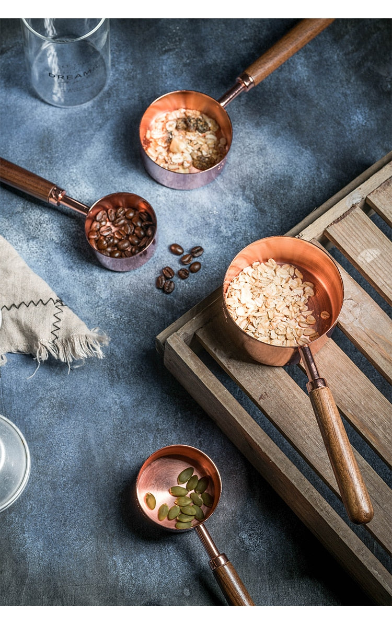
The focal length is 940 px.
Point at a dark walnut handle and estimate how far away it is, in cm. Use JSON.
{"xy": [286, 48], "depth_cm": 74.7}
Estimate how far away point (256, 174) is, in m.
0.769
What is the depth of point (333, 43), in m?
0.810
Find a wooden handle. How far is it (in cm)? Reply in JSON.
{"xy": [341, 456], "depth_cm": 59.1}
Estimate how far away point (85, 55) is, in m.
0.751
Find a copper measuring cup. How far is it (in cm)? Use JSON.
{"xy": [285, 356], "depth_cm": 64.4}
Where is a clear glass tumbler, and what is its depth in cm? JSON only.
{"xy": [67, 58], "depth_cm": 74.9}
